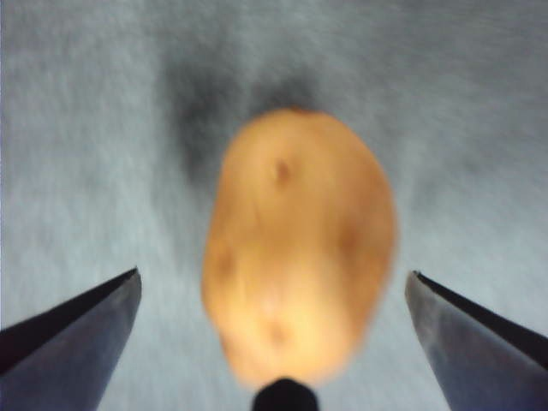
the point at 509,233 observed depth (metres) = 0.166
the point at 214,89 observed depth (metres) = 0.155
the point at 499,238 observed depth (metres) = 0.167
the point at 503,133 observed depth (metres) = 0.155
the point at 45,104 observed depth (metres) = 0.160
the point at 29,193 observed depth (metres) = 0.171
